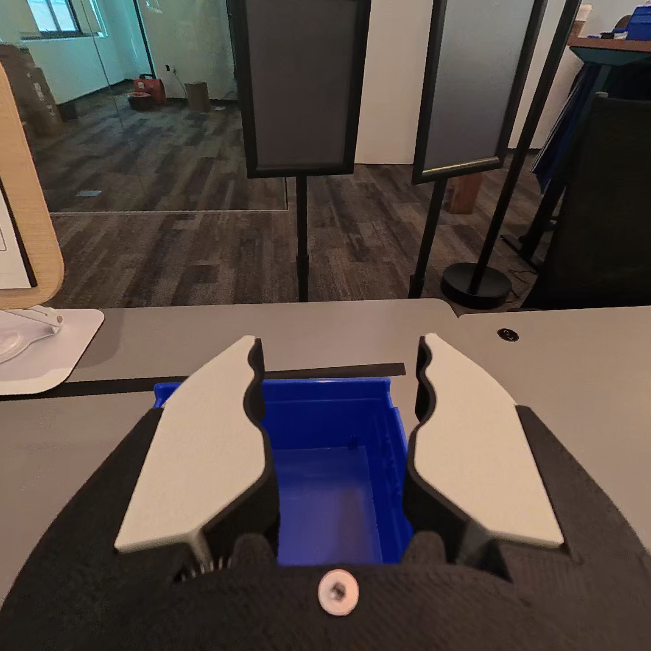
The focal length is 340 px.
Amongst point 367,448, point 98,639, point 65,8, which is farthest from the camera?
point 65,8

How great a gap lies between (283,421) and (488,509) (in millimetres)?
294

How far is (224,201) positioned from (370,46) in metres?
1.943

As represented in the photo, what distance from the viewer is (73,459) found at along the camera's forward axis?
35.7 cm

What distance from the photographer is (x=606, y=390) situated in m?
0.472

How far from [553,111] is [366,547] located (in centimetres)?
548.3

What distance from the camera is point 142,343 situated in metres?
0.499

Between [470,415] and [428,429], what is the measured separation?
13mm

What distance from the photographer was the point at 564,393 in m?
0.466

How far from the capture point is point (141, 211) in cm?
271.4

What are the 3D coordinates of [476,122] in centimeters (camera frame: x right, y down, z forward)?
(28.3, -36.8, 65.5)

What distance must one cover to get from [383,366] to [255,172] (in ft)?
1.749

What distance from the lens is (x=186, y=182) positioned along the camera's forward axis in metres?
3.257

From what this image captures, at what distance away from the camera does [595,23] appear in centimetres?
372.0

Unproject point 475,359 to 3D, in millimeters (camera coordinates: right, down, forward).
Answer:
(222, 55, 488)

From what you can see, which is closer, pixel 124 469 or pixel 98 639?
pixel 98 639

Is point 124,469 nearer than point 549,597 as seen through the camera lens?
No

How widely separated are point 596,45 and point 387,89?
7.201 feet

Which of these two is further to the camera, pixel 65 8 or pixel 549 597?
pixel 65 8

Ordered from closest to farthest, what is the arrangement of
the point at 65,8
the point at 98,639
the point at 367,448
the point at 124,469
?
1. the point at 98,639
2. the point at 124,469
3. the point at 367,448
4. the point at 65,8

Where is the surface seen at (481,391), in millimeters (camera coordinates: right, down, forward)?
(44, 19, 92)

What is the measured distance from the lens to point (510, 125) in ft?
2.318

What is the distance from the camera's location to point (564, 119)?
7.092 feet
